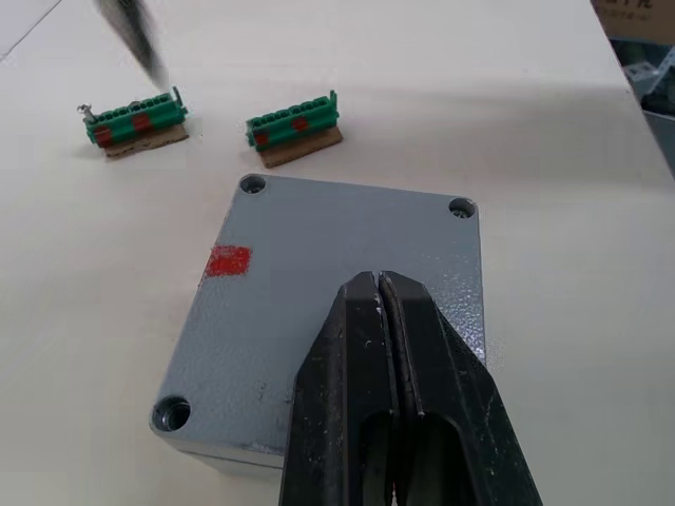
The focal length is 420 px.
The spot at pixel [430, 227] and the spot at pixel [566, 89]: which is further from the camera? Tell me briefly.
The spot at pixel [566, 89] lies farther out.
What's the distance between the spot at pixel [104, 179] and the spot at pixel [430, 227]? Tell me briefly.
approx 17.5 cm
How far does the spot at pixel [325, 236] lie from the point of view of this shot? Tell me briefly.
It's 11.8 cm away.
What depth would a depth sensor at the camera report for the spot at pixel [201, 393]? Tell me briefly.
I'd say 9.2 cm.
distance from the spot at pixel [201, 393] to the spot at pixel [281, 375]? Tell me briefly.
Estimated: 1.8 cm.
